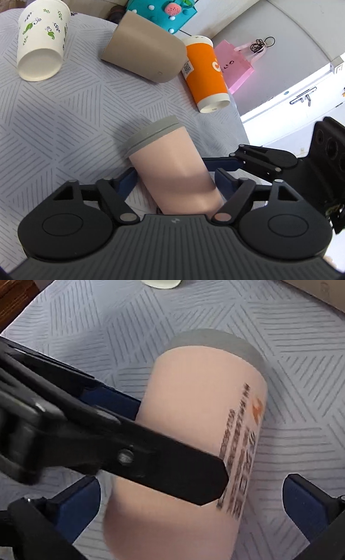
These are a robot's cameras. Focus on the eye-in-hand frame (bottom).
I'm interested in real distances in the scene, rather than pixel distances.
Compute the norm of the vector from point x=337, y=432 to point x=166, y=527.
11.1 cm.
Pick the farther one: point x=170, y=293 or point x=272, y=309.
Point x=170, y=293.
What's the distance between point x=219, y=363 and point x=170, y=293?
15.8 cm.
Between point x=272, y=309 and point x=12, y=312, how far is it?
95.1 cm.
Tell me how far into the scene point x=165, y=538 sits, measured from the camera.
12.3 cm.
